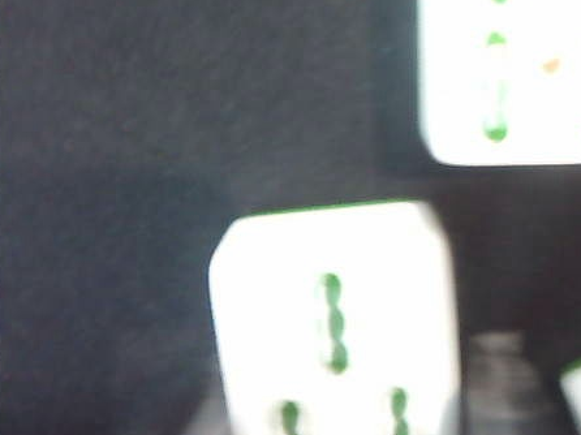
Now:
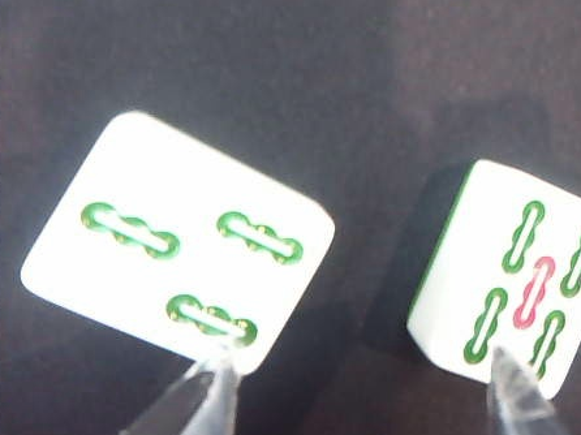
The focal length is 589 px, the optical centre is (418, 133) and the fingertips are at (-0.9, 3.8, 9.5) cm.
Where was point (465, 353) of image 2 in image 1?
[488, 133]
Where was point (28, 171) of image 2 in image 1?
out of view
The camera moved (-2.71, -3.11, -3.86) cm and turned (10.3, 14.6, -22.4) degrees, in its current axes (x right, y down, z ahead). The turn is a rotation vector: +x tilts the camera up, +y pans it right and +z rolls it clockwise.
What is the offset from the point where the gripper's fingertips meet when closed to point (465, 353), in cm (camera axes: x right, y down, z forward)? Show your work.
Same point in image 1: (488, 133)
Lens distortion: small
Corrected for the turn = (488, 133) rotated by (-10.3, -14.6, 22.4) degrees = (314, 236)
Disparity in x = 314 - 465 = -151 px
Pixels from centre = 314 - 418 = -104 px
Depth = (focal length × move right - pixels from centre × move ahead) / disparity = (589 × (-2.71) - (-104) × (-3.86)) / (-151) = (-1596.19 - 401.44) / (-151) = -1997.63 / (-151) = 13.2 cm
Right of the camera = (x - centre x) × depth / focal length = (465 - 418) × 13.2 / 589 = 1.1 cm
Down from the camera = (y - centre y) × depth / focal length = (353 - 133) × 13.2 / 589 = 4.9 cm
Offset = (right, down, depth) - fingertips = (1.1, 4.9, 13.2) - (-0.9, 3.8, 9.5) = (2.0, 1.1, 3.7) cm
Would closing now pinch that exact spot? no
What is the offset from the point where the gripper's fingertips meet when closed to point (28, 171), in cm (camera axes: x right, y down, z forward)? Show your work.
Same point in image 1: out of view, so can't triangulate
Estimated depth ≈ 11.5 cm
Right of the camera = (x - centre x) × depth / focal length = (28 - 418) × 11.5 / 589 = -7.6 cm
Down from the camera = (y - centre y) × depth / focal length = (171 - 133) × 11.5 / 589 = 0.7 cm
Offset = (right, down, depth) - fingertips = (-7.6, 0.7, 11.5) - (-0.9, 3.8, 9.5) = (-6.7, -3.1, 2.0) cm
Would closing now pinch that exact spot? no
